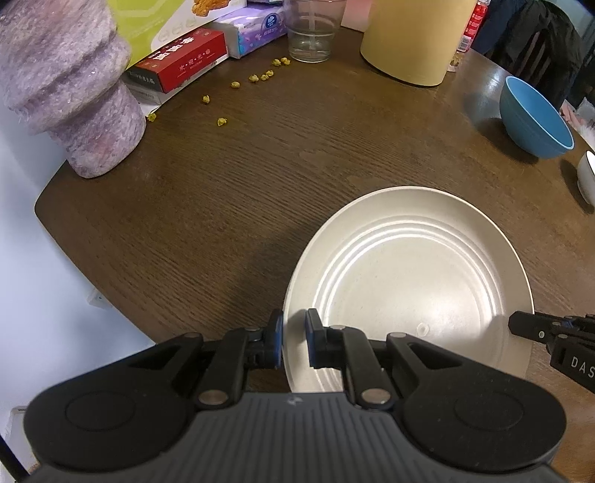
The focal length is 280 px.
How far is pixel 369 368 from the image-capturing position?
73 millimetres

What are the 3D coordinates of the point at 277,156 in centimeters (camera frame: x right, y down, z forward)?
(-1.8, -9.3, 27.0)

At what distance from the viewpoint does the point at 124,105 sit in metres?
0.23

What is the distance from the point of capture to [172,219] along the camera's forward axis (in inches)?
9.48

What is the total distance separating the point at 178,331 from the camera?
0.21m

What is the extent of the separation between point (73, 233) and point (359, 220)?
0.29m

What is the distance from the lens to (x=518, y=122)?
0.26m

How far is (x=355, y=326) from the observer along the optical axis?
178 millimetres

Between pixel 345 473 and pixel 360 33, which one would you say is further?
pixel 360 33

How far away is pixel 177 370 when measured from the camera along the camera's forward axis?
0.07 m

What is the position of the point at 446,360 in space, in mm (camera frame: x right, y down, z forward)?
(48, 36, 74)

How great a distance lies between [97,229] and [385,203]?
27.3cm

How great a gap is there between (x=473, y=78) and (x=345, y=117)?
1.118 feet

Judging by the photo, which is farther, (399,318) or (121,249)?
(121,249)

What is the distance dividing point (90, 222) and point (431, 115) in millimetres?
435

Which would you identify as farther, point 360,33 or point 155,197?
point 360,33

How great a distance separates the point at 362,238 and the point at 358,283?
0.03 meters

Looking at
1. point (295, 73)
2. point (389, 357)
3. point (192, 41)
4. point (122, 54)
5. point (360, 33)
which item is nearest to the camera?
point (389, 357)

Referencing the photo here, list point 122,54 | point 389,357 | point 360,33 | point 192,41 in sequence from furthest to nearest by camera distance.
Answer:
point 360,33, point 192,41, point 122,54, point 389,357

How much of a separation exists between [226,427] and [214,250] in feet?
0.64

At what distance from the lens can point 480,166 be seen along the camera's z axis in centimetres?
28.5

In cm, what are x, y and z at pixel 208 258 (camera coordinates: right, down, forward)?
(-7.4, 0.9, 22.9)

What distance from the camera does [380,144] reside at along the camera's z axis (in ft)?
0.93
